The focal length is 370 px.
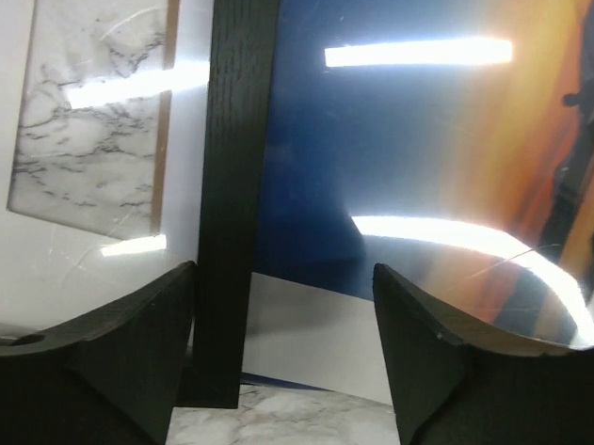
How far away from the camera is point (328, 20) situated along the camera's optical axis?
5.40 inches

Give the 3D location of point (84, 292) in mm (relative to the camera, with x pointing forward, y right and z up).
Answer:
(157, -91, -30)

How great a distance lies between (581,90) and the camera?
15.3cm

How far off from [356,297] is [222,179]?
0.080 meters

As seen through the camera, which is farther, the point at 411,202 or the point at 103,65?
the point at 411,202

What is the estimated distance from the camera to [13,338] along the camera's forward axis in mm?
160

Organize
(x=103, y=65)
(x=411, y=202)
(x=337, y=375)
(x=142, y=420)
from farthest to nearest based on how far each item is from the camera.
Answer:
(x=337, y=375), (x=411, y=202), (x=103, y=65), (x=142, y=420)

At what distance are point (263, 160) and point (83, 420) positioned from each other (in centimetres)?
10.2

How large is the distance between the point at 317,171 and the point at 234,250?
0.155 feet

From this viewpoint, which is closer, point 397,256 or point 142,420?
point 142,420

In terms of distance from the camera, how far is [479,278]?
0.172 metres

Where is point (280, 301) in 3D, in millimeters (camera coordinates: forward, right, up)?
(166, -8, -36)

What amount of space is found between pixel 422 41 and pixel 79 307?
179 mm

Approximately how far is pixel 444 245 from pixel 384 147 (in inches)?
2.10

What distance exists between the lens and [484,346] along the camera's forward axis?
6.7 cm

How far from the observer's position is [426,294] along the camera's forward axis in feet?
0.353

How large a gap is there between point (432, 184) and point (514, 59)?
59 millimetres

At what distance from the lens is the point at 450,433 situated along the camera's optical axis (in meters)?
0.075

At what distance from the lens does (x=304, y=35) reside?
5.43 inches

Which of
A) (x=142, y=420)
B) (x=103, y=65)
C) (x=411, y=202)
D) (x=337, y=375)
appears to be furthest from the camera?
(x=337, y=375)

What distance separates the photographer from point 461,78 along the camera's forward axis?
5.80 inches

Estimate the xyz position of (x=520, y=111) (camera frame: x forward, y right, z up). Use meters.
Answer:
(0.153, 0.094, 0.047)

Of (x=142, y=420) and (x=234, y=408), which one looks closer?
(x=142, y=420)
